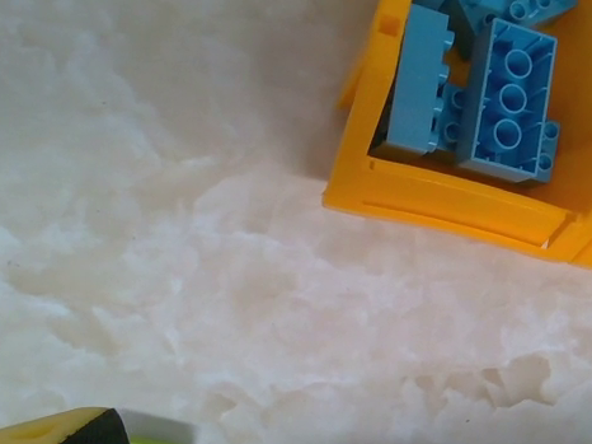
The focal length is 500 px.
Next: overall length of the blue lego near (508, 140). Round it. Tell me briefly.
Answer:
Estimated 7 cm.
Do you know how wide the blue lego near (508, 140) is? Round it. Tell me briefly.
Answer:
Approximately 4 cm.
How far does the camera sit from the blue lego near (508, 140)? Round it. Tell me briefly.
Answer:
Estimated at 22 cm.
